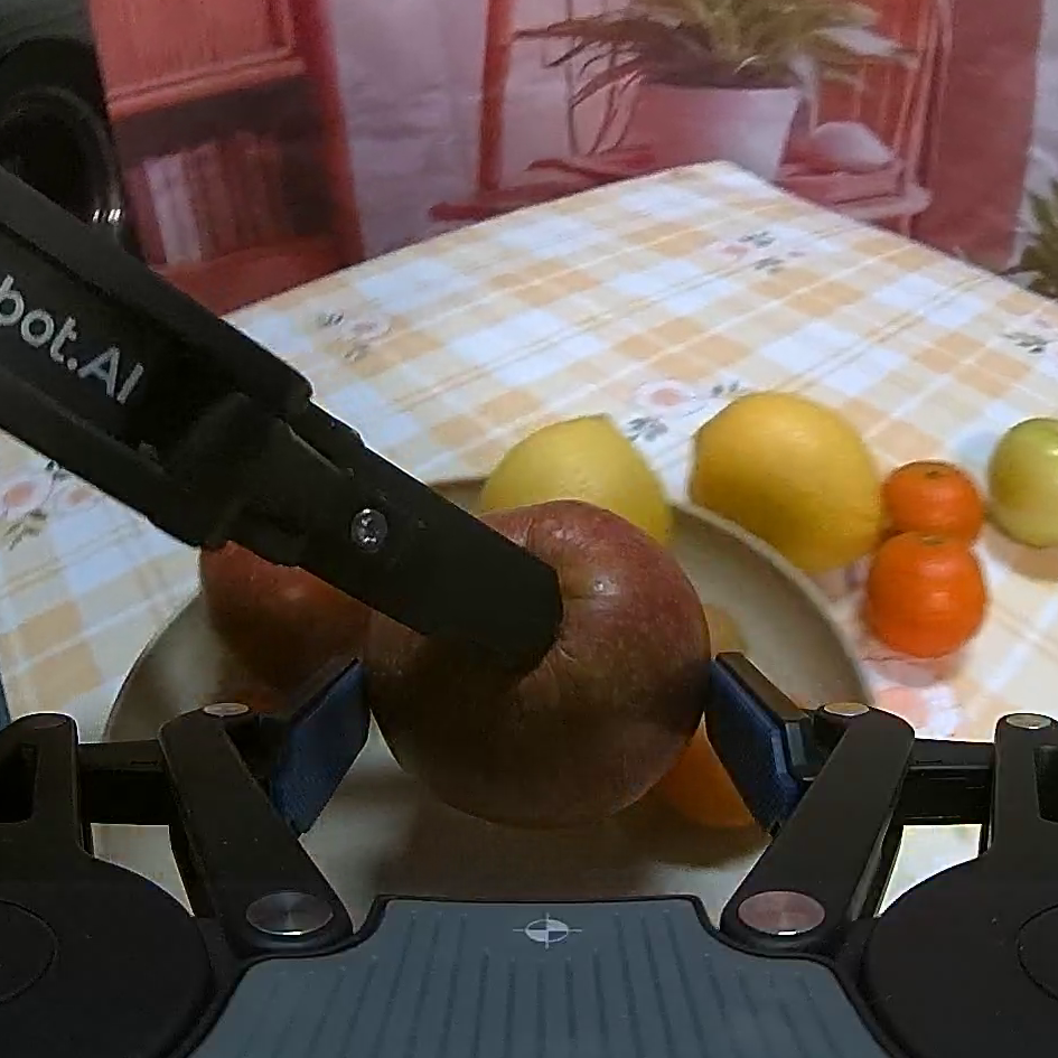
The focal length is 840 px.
If a robot mixed up left and right and fetched what it thought was the left one of the lemon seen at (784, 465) and the green apple seen at (1051, 470) in this image, which would it bring, the lemon or the green apple seen at (1051, 470)? the green apple
In the image, which direction should the red apple seen at (565, 743) be nudged to increase its distance from the green apple seen at (1051, 470), right or left? left
Suppose a lens blur is added that grows stronger with distance from the camera. Which of the lemon or the red apple seen at (565, 743) would be less blurred? the red apple
Measuring distance in pixels from the image's bottom edge, which of the red apple seen at (565, 743) or the lemon is closer? the red apple
To look directly at the lemon, should a person sharing the camera's viewpoint turn left or right? right
With image rows numbered from the top starting at zero, is the row number of the red apple seen at (565, 743) smaller than that of the green apple seen at (1051, 470)? no
